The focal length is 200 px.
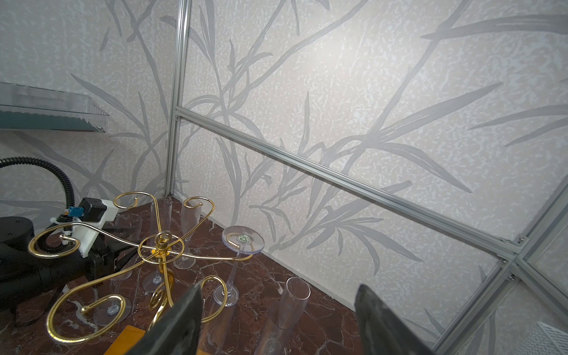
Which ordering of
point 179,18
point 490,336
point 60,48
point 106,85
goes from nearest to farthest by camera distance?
1. point 490,336
2. point 60,48
3. point 106,85
4. point 179,18

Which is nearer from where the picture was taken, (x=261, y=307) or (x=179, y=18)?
(x=261, y=307)

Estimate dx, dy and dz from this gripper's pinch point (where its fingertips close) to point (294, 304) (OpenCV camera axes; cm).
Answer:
(3.9, 19.4, 32.0)

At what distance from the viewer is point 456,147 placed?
518 millimetres

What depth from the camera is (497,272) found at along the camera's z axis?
0.515 m

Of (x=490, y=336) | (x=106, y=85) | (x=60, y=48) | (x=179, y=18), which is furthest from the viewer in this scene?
(x=179, y=18)

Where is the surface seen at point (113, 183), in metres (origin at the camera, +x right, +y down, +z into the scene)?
(-0.647, 0.015, 0.792)

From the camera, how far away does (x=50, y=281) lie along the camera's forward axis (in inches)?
12.49

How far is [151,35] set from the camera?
72.1 centimetres

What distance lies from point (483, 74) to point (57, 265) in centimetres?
93.1

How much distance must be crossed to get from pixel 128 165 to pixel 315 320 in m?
0.882

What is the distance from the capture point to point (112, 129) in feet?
2.373

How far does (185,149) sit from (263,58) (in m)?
0.522

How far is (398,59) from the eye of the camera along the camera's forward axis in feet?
1.747

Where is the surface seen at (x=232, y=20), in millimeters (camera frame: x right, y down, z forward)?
(-158, -531, 714)

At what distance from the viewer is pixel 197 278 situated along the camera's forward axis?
627 millimetres

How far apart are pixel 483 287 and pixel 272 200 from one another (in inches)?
25.94

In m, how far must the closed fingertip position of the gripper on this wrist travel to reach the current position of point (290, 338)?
0.575

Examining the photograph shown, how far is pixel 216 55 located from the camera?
770 millimetres

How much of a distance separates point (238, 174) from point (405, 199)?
60.0 centimetres

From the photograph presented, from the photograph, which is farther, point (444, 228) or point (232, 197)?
point (232, 197)

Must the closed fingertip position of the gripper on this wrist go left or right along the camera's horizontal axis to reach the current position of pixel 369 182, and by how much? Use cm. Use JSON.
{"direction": "right", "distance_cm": 29.3}

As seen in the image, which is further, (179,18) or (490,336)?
(179,18)

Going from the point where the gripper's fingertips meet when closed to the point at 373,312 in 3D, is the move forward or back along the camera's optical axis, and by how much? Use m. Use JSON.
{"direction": "back", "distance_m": 0.019}

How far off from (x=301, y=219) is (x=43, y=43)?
0.873 metres

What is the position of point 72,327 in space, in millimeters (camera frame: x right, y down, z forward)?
(-447, 306, 436)

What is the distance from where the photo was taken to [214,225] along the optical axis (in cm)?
87.2
